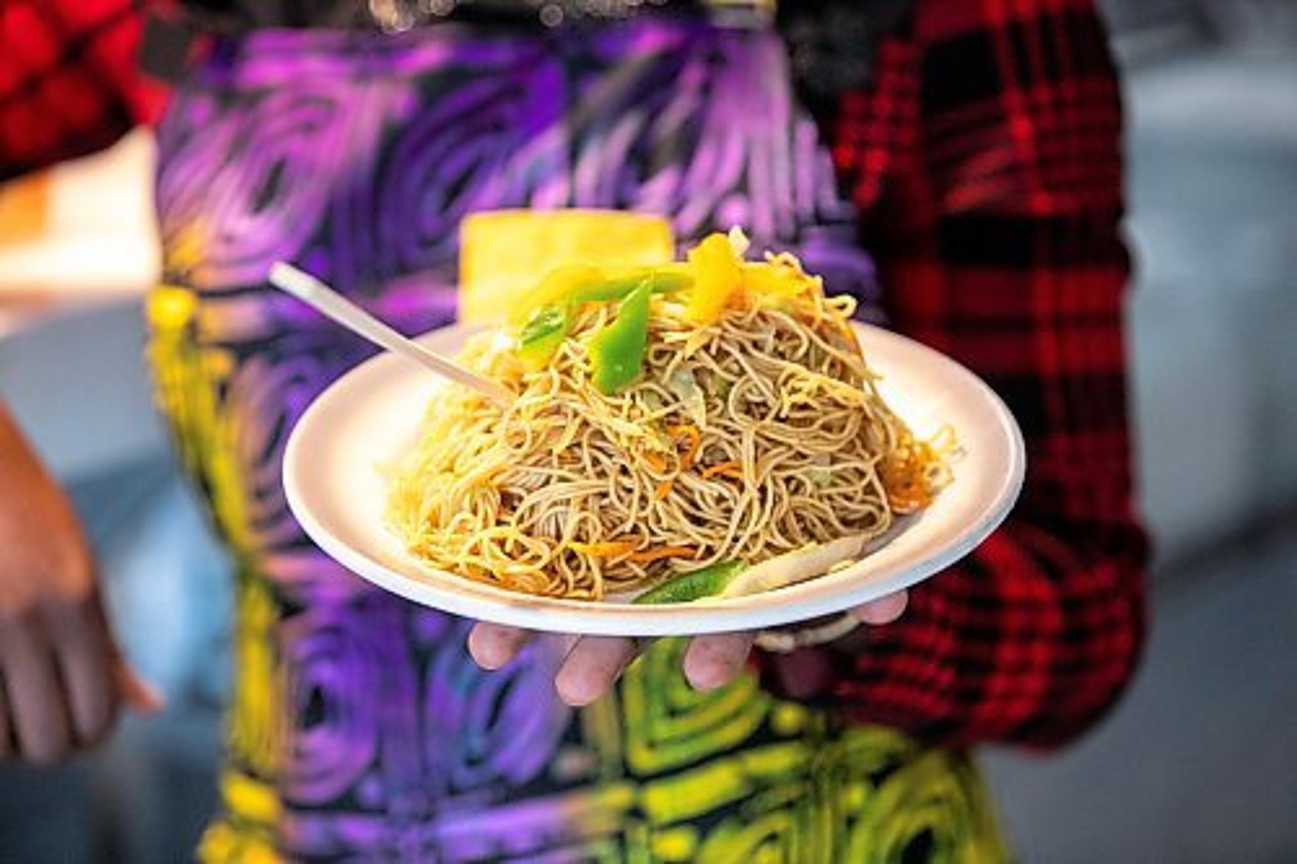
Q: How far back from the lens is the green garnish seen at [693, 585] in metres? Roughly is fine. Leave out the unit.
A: 0.87
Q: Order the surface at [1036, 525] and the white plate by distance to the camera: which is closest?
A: white plate
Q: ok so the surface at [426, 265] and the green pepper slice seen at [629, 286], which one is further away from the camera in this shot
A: surface at [426, 265]
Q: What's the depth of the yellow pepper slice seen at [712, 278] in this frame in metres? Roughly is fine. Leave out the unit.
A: 0.94
